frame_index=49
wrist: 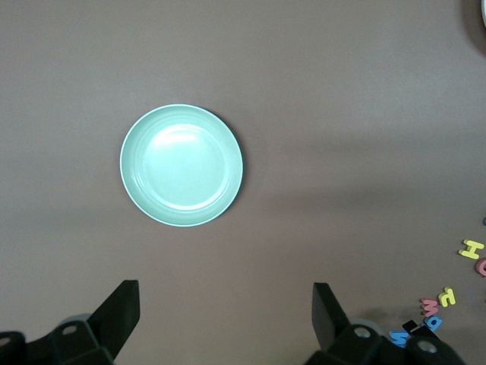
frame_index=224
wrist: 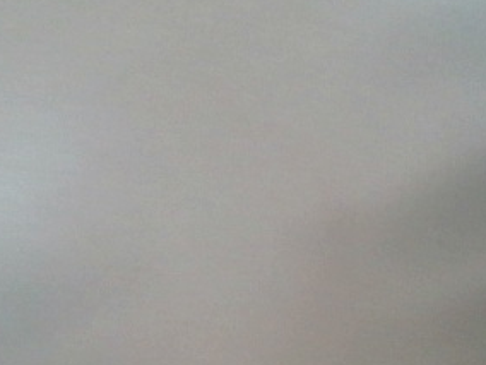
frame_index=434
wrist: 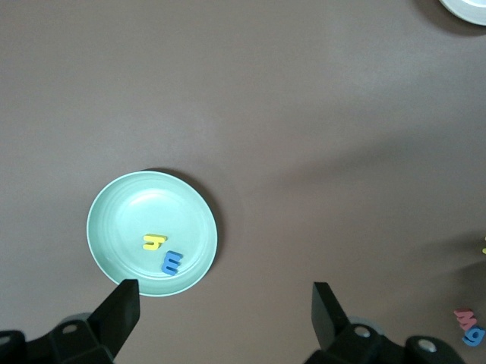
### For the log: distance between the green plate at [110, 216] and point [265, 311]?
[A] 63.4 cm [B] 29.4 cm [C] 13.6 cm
[B]

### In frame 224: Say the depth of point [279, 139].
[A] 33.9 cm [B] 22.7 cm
[A]

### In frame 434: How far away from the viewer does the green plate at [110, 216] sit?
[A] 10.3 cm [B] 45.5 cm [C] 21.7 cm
[B]

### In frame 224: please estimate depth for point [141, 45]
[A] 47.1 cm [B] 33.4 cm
[B]

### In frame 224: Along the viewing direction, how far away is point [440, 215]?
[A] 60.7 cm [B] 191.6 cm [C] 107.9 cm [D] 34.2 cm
[D]

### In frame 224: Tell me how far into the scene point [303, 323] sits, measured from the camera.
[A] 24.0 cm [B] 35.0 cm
[B]

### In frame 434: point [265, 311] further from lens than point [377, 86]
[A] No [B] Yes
[B]

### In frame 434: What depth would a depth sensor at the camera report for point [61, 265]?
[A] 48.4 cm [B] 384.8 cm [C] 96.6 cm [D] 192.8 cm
[A]

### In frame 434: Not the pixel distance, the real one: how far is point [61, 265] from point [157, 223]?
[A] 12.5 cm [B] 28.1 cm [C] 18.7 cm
[C]

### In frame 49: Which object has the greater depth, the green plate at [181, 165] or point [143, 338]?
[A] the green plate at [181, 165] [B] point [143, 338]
[B]

